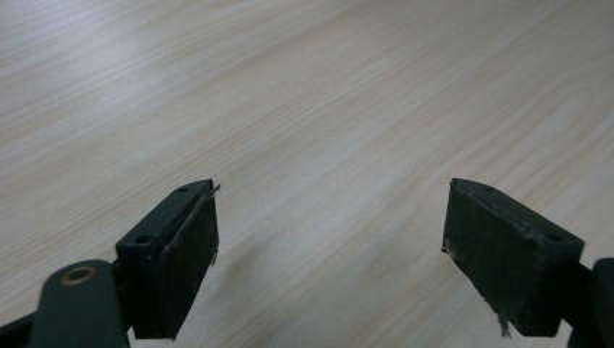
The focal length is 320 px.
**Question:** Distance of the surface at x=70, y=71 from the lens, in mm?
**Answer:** The surface at x=70, y=71 sits about 166 mm away.

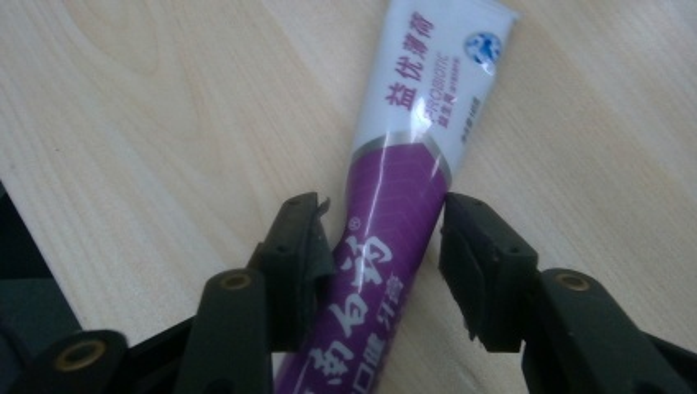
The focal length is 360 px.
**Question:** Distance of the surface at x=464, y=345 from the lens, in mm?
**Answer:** The surface at x=464, y=345 sits about 119 mm away.

